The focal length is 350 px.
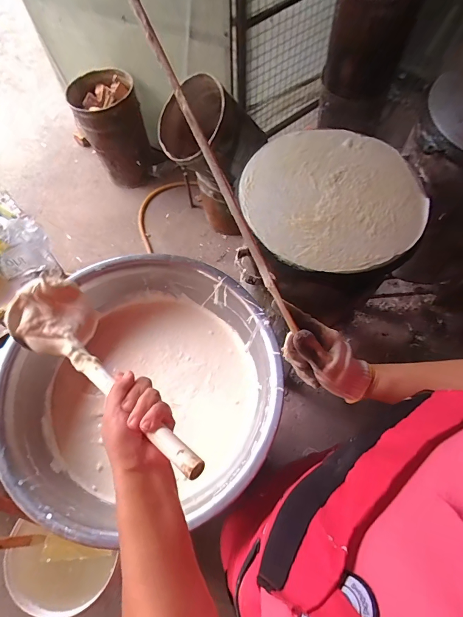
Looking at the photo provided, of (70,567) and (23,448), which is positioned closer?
(23,448)

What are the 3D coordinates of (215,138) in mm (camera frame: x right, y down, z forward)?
(-56, -593, 1221)

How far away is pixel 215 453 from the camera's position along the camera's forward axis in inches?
28.33

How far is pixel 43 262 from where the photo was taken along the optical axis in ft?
2.944

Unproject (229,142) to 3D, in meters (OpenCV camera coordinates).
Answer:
(-0.007, -0.583, 1.228)

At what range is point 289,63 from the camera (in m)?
1.855

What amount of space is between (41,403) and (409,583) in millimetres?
770

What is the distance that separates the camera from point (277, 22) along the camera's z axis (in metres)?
1.586

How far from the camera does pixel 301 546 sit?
27.2 cm

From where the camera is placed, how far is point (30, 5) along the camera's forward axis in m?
1.817

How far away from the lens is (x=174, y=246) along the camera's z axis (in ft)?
5.662

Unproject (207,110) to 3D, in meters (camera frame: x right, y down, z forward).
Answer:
(-0.102, -0.840, 1.485)

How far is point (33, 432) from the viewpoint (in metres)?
0.695

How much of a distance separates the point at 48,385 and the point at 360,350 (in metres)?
1.268

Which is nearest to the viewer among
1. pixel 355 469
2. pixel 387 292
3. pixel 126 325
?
pixel 355 469

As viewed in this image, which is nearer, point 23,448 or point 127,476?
point 127,476

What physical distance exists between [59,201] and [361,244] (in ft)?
6.336

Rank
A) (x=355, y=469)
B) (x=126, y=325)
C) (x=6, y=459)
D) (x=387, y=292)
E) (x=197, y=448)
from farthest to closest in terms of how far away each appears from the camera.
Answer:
(x=387, y=292) → (x=126, y=325) → (x=197, y=448) → (x=6, y=459) → (x=355, y=469)

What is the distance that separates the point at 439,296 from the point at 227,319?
4.547 ft

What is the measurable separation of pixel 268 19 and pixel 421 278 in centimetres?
132.1

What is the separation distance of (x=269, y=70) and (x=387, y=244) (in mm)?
1479

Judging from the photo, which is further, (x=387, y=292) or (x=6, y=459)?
(x=387, y=292)

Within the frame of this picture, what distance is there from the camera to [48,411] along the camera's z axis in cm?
76.1
